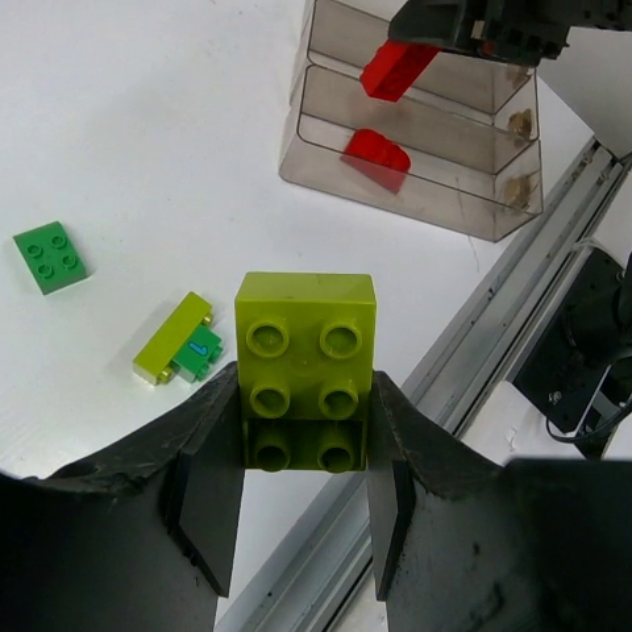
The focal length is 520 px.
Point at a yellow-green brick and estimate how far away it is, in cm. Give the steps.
Pixel: (306, 369)
Opposite edges: (302, 468), (306, 272)
Size in pixels = √((306 − 302)² + (468 − 272)²) = 196 px
Physical size ≈ 5.1 cm
Distance = focal length × physical size / size in pixels = 520 × 5.1 / 196 = 13.5 cm
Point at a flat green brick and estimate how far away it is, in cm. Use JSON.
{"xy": [49, 257], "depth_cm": 34.9}
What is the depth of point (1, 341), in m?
0.340
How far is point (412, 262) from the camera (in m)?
0.470
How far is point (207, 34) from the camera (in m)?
0.470
